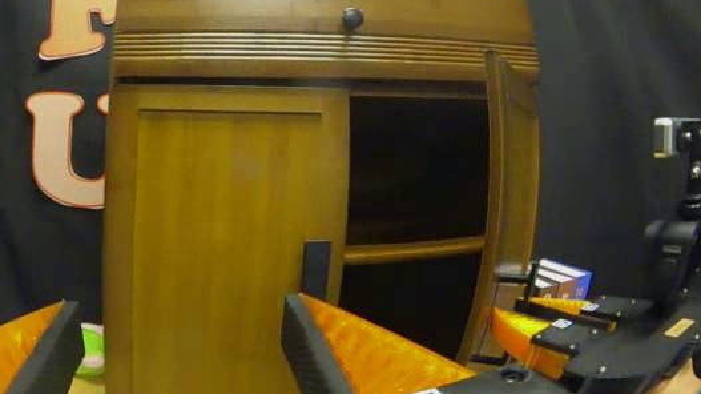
1. What's the distance from my viewpoint to the brown wooden double-door shoe cabinet at column 321, row 25?
477 millimeters
2. Would you say the point at column 21, row 244 or the dark upright handle at column 315, row 269 is farther from the camera?
the point at column 21, row 244
3. Which is closer: the point at column 21, row 202, the point at column 496, row 47?
the point at column 496, row 47
4. closest to cam between the point at column 124, row 63 and the point at column 59, row 248?
the point at column 124, row 63
5. How far away does the point at column 246, row 286 sit from the point where this was shot?
496 millimeters
6. I'd like the distance from the camera to the point at column 177, row 88.
438 millimeters
